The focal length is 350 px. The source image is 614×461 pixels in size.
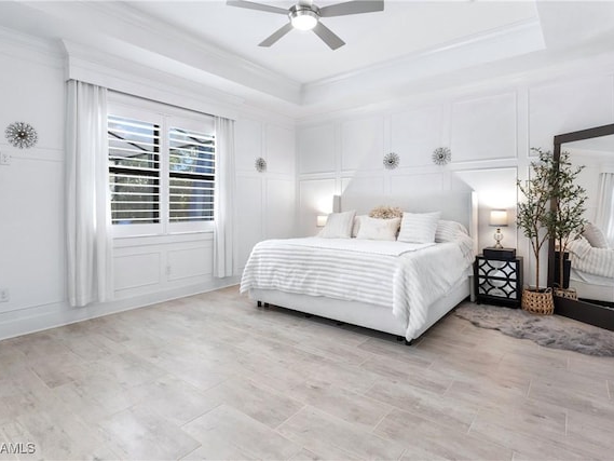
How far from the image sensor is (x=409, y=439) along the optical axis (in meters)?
1.73

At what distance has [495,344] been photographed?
2937mm

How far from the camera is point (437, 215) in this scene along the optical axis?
14.8 ft

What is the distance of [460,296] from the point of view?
3994 millimetres

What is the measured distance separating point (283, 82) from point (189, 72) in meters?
1.48

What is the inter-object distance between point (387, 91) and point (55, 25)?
148 inches

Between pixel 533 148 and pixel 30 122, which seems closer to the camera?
pixel 30 122

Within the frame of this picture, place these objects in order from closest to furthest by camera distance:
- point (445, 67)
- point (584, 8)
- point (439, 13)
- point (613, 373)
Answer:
1. point (613, 373)
2. point (584, 8)
3. point (439, 13)
4. point (445, 67)

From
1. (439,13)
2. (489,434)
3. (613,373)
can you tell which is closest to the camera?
(489,434)

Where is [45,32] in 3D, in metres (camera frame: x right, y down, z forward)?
(-2.42, -1.83, 3.25)

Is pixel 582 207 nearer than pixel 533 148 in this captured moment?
Yes

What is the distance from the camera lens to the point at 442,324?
3461mm

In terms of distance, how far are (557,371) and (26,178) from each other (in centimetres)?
470

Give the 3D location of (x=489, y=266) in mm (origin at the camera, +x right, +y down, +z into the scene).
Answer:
(2159, 422, 4166)

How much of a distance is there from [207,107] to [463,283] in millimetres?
4005

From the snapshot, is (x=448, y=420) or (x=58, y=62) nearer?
(x=448, y=420)

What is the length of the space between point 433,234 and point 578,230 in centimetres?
143

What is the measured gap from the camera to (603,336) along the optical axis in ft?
10.1

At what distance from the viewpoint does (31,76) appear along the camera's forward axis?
3.35m

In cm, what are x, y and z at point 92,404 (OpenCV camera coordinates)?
(-126, 102, 205)

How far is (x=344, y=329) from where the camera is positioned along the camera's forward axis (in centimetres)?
335

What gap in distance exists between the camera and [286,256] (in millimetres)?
3692

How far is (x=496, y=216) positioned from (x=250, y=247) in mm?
3534
